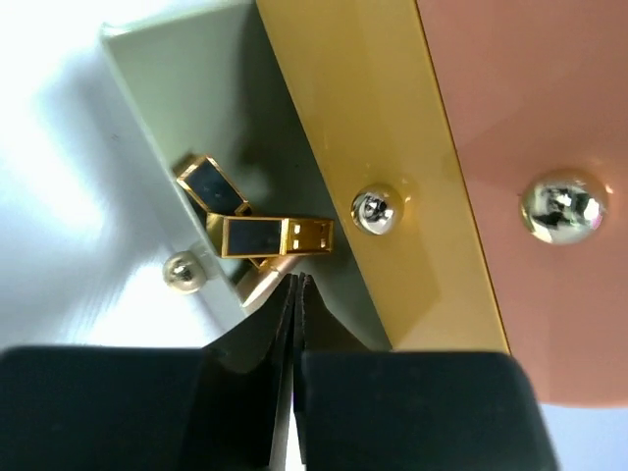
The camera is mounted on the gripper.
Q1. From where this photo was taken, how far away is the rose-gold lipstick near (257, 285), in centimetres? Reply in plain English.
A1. Somewhere near 21.9 centimeters.

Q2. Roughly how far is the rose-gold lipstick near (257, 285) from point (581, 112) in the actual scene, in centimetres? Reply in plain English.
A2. It's about 16.7 centimeters.

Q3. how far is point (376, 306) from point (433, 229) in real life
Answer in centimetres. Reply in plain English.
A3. Estimated: 8.2 centimeters.

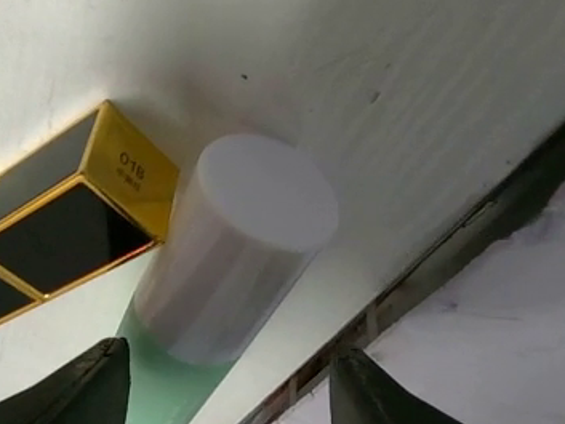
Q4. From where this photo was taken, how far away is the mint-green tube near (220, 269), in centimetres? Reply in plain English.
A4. Somewhere near 11.9 centimeters.

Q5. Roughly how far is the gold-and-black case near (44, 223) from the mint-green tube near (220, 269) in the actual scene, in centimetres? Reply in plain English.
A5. It's about 3.6 centimeters.

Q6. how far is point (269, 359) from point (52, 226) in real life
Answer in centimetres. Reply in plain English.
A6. Estimated: 9.3 centimeters.

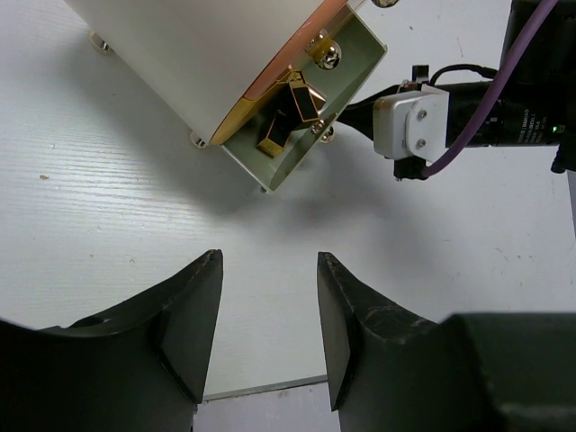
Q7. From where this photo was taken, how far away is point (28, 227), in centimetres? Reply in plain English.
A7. Somewhere near 30.0 centimeters.

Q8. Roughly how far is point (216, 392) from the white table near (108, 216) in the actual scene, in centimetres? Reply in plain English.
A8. It's about 20.1 centimeters.

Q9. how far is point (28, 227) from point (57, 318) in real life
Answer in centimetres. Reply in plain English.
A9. Estimated: 8.2 centimeters.

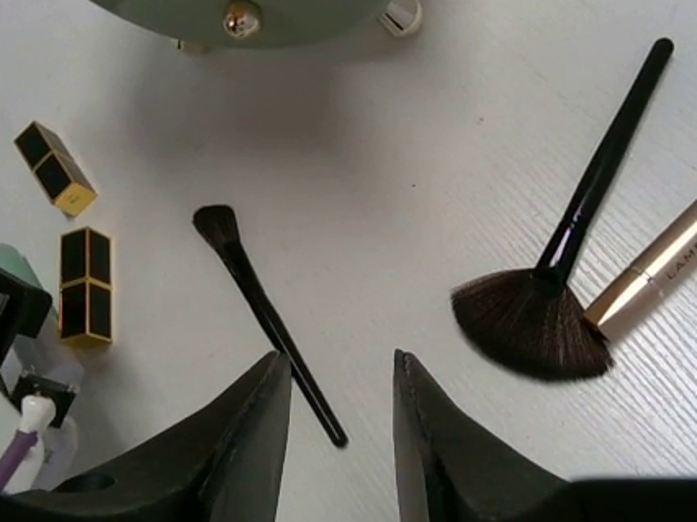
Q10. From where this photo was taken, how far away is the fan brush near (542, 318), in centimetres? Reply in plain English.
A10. Somewhere near 30.4 centimeters.

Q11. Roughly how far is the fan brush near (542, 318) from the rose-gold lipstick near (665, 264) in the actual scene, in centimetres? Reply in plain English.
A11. It's about 6.0 centimeters.

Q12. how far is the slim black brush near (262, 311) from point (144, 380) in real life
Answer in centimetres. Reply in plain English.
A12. Estimated: 8.9 centimeters.

